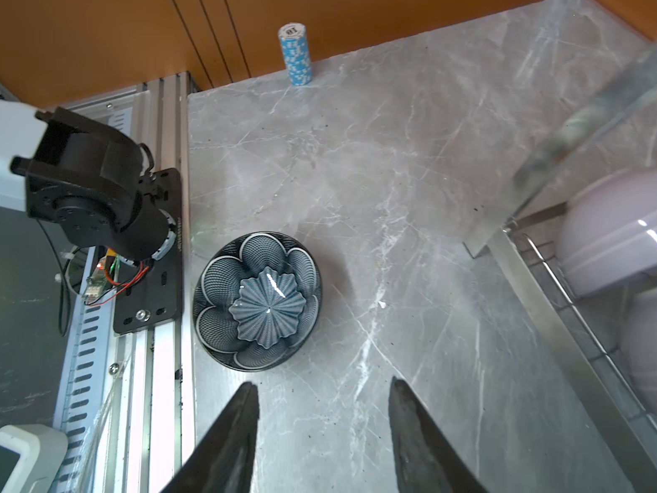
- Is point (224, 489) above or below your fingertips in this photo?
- Point (224, 489) appears below the fingertips in the photo.
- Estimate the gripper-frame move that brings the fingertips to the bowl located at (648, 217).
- For the tool tip to get to the bowl located at (648, 217), move it 19.7 centimetres right, 2.0 centimetres up and 9.8 centimetres forward.
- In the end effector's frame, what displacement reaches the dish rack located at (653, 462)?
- In gripper coordinates, the offset from the fingertips to the dish rack located at (653, 462) is 19.7 centimetres right, 10.2 centimetres down and 3.4 centimetres forward.
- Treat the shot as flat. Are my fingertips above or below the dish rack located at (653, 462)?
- In the shot, the fingertips are above the dish rack located at (653, 462).
